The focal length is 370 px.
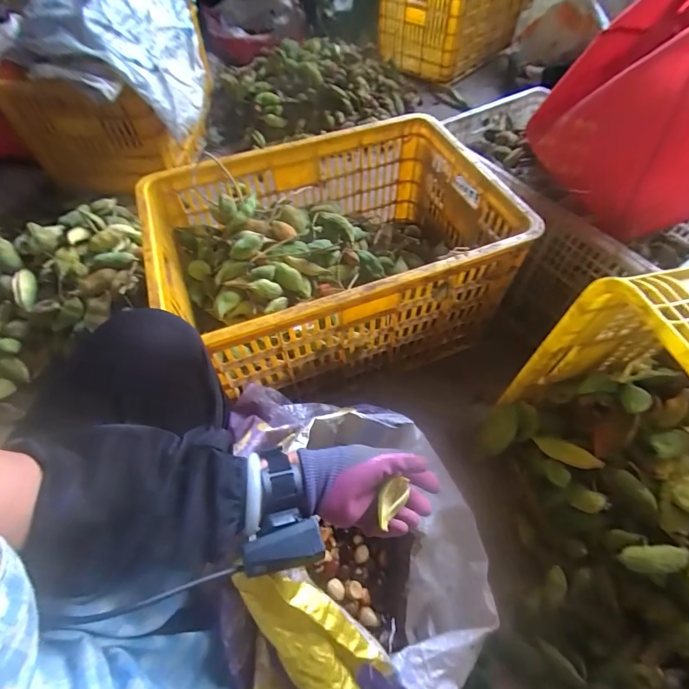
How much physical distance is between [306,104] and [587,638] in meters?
1.525

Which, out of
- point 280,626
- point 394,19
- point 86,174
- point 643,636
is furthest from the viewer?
point 394,19

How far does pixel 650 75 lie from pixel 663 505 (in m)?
0.601

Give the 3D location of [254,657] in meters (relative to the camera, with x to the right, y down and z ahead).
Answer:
(-0.096, 0.335, 0.395)

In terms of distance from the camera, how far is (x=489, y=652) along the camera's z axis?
544 millimetres

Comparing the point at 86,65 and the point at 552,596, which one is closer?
the point at 552,596

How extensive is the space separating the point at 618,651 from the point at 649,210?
2.276 ft

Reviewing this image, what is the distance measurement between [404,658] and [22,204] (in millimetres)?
1451

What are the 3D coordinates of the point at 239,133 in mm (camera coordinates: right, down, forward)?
(-382, -765, 1342)

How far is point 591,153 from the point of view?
653 mm

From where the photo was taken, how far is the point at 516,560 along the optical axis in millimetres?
608

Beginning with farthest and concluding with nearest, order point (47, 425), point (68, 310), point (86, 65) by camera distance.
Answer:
point (86, 65)
point (68, 310)
point (47, 425)

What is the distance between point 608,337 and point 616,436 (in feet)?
0.611

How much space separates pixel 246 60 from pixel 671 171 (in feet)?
4.698

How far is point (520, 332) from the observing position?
0.839 meters

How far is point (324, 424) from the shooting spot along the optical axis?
19.59 inches

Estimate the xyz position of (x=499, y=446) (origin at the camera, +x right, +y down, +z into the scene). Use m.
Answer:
(0.285, 0.187, 0.678)

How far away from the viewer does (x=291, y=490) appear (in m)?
0.340

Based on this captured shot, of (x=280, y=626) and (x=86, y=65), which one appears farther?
(x=86, y=65)

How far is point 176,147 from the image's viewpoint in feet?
3.677

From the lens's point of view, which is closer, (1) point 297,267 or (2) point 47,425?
(2) point 47,425

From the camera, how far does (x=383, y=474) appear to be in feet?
1.216

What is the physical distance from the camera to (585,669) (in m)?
0.500
